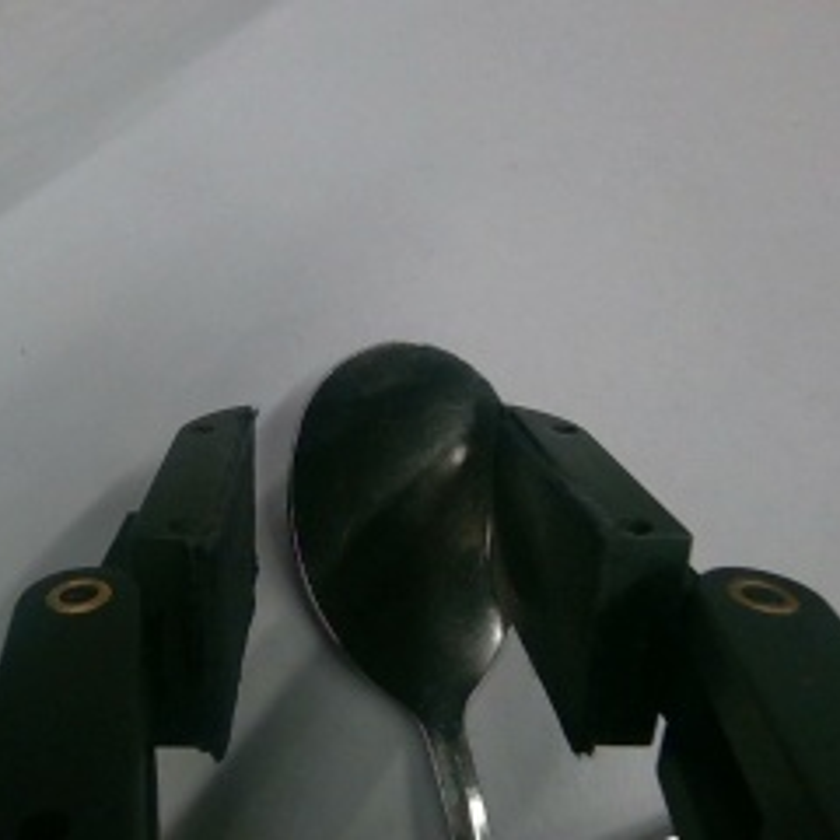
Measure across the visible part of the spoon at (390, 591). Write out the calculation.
Physical size ≈ 2.2 cm
Edge pixels: (311, 593), (493, 590)
Size in the image = √((493 - 311)² + (593 - 590)²) = 182 px
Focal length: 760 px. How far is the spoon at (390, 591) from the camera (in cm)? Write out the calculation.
Depth = focal length · physical size / size in the image = 760 · 2.2 / 182 = 9.2 cm
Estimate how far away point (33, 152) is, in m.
0.14
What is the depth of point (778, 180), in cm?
15.9
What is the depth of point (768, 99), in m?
0.17
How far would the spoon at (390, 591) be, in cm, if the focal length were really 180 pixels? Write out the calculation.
Depth = focal length · physical size / size in the image = 180 · 2.2 / 182 = 2.2 cm
